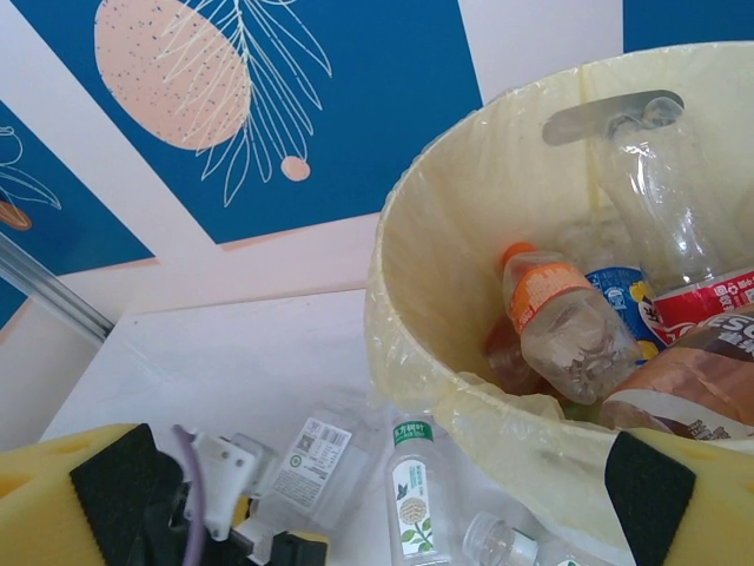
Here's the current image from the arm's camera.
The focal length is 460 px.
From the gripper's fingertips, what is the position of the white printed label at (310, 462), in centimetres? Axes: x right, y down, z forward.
(-6.7, 15.1, 37.9)
